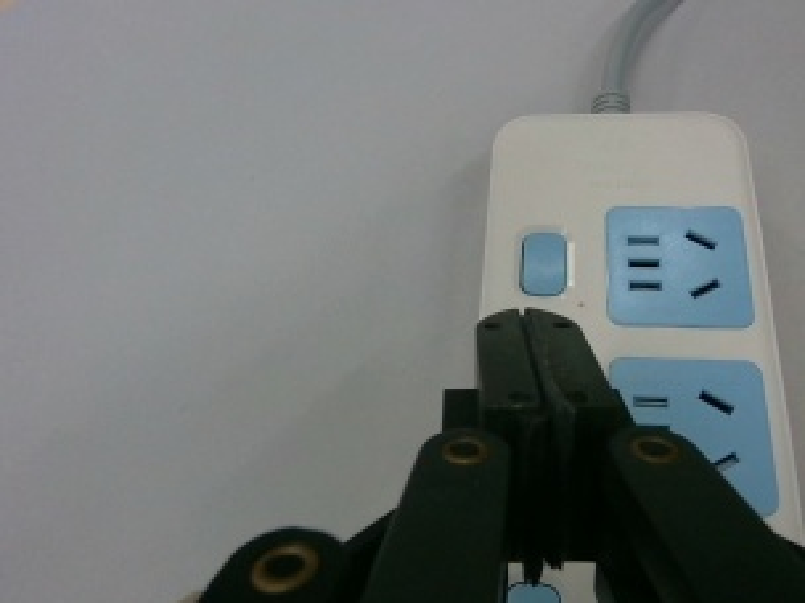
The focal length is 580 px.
<question>gripper aperture needed for the blue switch at pixel [544, 244]? I need it in centimeters. Return JSON.</question>
<answer>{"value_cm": 1.1}</answer>
<question>So how far away from us is the blue switch at pixel [544, 244] in this picture? I need it in centimeters. Return JSON.</question>
<answer>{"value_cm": 15.4}</answer>
<question>How far is the power strip at pixel [623, 241] from me, looking through this camera? I need it in centimeters. Return JSON.</question>
<answer>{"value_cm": 15.1}</answer>
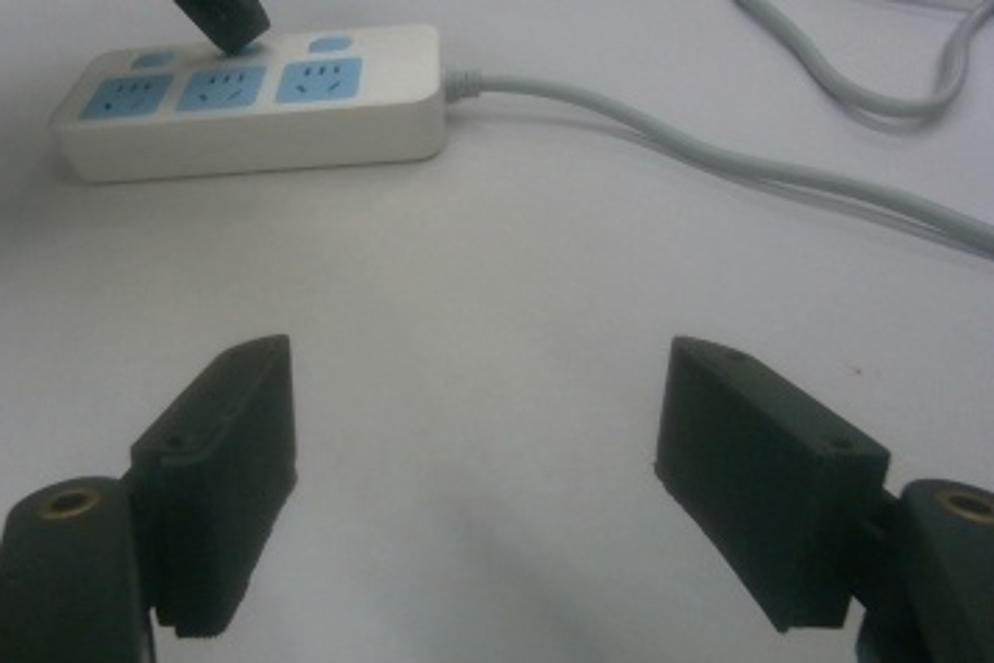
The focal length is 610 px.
<question>So how far away from us is the power strip at pixel [324, 98] in this picture? I need it in centimeters. Return JSON.</question>
<answer>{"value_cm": 24.0}</answer>
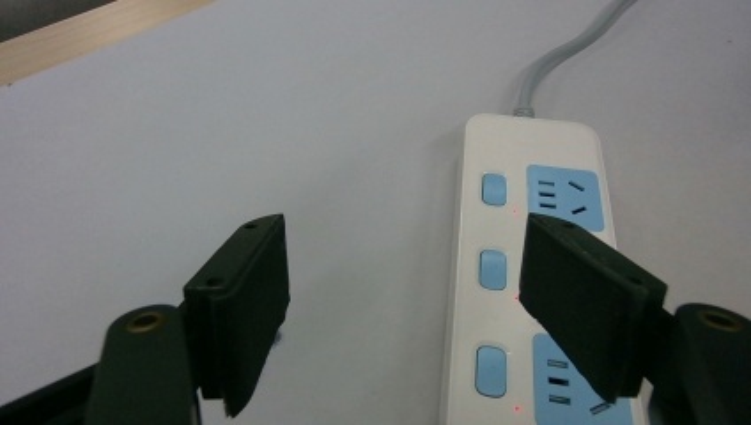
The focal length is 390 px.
<question>So how far away from us is the power strip at pixel [534, 170] in this picture? I need it in centimeters. Return JSON.</question>
<answer>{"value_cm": 19.5}</answer>
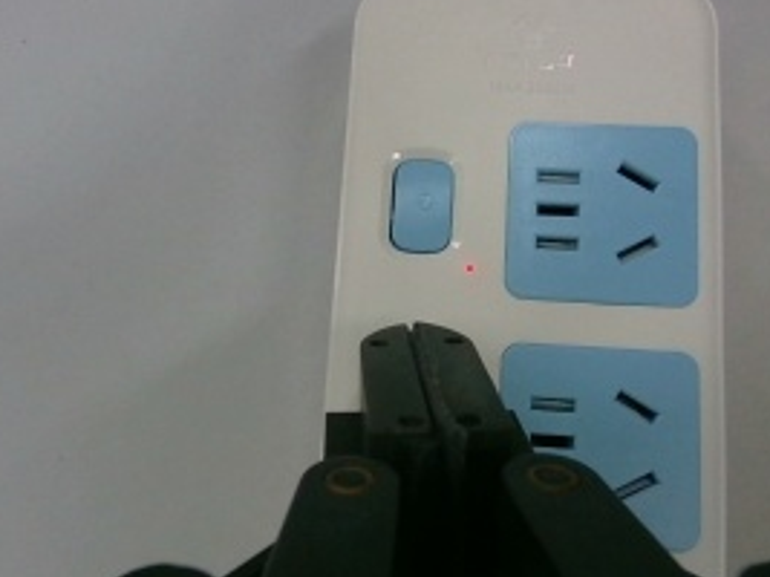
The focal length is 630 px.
<question>So how far away from us is the power strip at pixel [532, 200] in this picture? I need it in centimeters. Return JSON.</question>
<answer>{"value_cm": 11.9}</answer>
